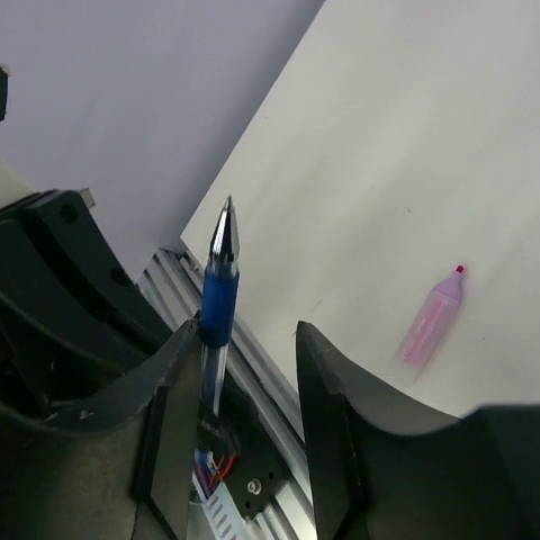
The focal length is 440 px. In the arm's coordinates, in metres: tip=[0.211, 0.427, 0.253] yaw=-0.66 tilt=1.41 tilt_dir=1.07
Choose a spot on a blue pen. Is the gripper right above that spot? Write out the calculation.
Blue pen: at (222, 269)
Going straight down, the gripper lands at: (250, 332)
Gap right in the image ≈ 0.014 m, after correcting for the viewing angle (in raw pixels, the point is left of the landing spot)
Gap up in the image ≈ 0.010 m
Image right, in the arm's axes = (cos(yaw), sin(yaw)) = (cos(-0.66), sin(-0.66)) = (0.790, -0.613)
Image up, in the arm's axes = (-sin(yaw), cos(yaw)) = (0.613, 0.790)
Move = gap right × image right + gap up × image up = 0.014 × (0.790, -0.613) + 0.010 × (0.613, 0.790) = (0.017, -0.001) m
New position = tip + move = (0.211, 0.427) + (0.017, -0.001) = (0.228, 0.426) m
Distance to move = √(0.017² + (-0.001)²) = 0.017 m
Lined up (within 0.02 m)? 0.017 < 0.02, so yes
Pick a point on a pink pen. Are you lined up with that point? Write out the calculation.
Pink pen: at (437, 314)
Going straight down, the gripper lands at: (250, 332)
Gap right in the image ≈ -0.022 m, after correcting for the viewing angle (in raw pixels, the point is right of the landing spot)
Gap up in the image ≈ 0.075 m
Image right, in the arm's axes = (cos(yaw), sin(yaw)) = (cos(-0.66), sin(-0.66)) = (0.790, -0.613)
Image up, in the arm's axes = (-sin(yaw), cos(yaw)) = (0.613, 0.790)
Move = gap right × image right + gap up × image up = -0.022 × (0.790, -0.613) + 0.075 × (0.613, 0.790) = (0.029, 0.073) m
New position = tip + move = (0.211, 0.427) + (0.029, 0.073) = (0.240, 0.500) m
Distance to move = √(0.029² + 0.073²) = 0.079 m
Lined up (within 0.02 m)? 0.079 ≥ 0.02, so no
